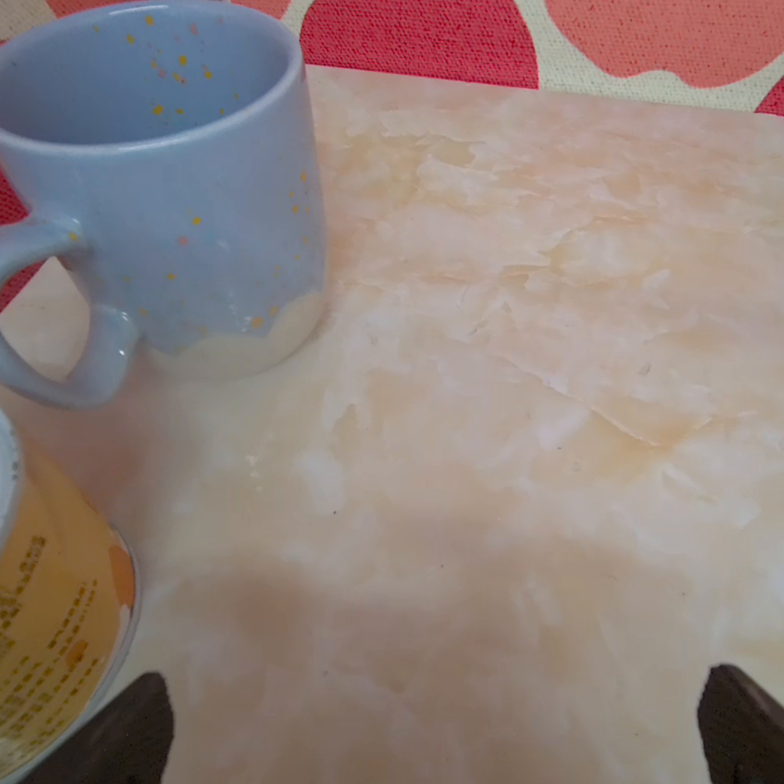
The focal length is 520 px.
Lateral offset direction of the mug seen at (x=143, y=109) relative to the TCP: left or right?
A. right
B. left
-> B.
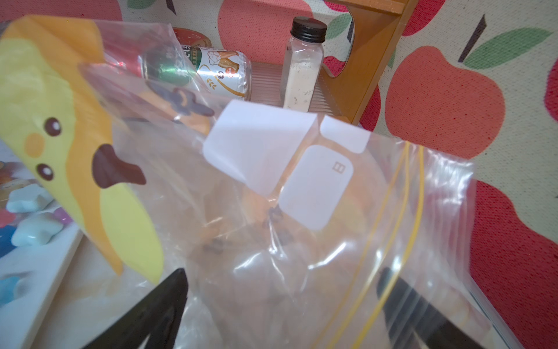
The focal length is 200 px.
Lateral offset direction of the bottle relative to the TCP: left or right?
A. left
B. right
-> B.
